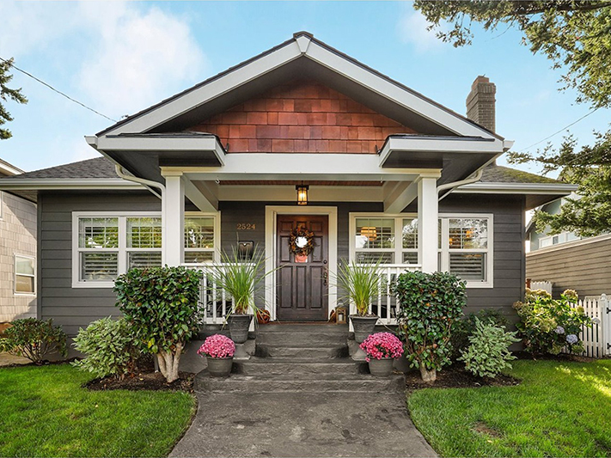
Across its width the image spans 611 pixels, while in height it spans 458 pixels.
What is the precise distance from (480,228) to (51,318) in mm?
7901

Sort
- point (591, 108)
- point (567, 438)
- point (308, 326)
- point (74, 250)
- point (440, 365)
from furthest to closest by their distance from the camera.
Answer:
point (591, 108) > point (74, 250) > point (308, 326) > point (440, 365) > point (567, 438)

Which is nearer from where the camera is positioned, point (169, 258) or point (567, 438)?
point (567, 438)

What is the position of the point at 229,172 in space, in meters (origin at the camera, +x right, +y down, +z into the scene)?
(-0.95, -0.71, 5.30)

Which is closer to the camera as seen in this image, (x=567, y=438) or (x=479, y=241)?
(x=567, y=438)

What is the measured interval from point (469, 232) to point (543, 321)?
1926 millimetres

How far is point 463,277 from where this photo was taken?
7784 mm

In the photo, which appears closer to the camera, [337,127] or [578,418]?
[578,418]

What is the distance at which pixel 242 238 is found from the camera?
759 centimetres

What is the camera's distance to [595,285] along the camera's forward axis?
9846 millimetres

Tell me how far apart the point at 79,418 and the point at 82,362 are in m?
1.42

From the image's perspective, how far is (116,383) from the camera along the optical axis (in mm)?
4933

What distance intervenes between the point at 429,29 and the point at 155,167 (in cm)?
604

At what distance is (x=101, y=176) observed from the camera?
7.29 m

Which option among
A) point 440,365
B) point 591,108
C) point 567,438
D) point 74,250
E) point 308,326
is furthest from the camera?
point 591,108

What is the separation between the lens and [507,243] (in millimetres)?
7731

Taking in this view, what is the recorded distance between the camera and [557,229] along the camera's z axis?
1227 cm

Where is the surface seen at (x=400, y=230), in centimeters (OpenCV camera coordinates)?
(177, 3, 781)

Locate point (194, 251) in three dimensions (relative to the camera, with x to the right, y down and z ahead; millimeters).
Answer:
(-2016, 405, 7670)

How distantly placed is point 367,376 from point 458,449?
63.3 inches

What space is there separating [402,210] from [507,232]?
201 cm

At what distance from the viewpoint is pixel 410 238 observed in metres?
7.80

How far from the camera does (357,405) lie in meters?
4.30
